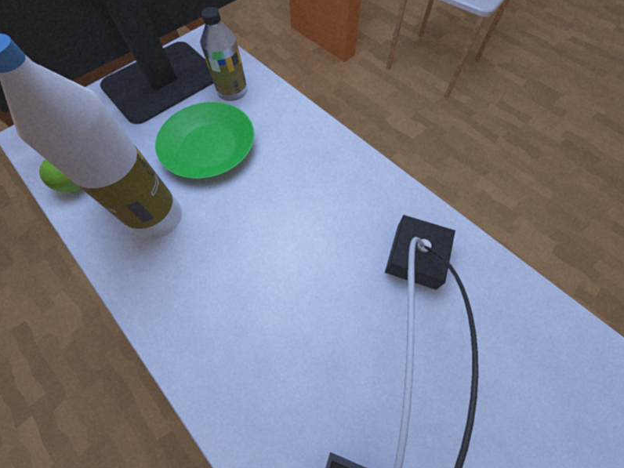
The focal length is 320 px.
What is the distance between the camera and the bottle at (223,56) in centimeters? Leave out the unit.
58
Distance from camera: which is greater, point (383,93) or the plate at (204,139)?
point (383,93)
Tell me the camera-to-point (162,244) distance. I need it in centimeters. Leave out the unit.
53
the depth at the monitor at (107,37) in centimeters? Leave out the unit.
57
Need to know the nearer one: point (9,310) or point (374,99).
point (9,310)
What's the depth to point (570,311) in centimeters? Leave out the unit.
47
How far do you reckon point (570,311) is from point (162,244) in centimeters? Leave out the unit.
65
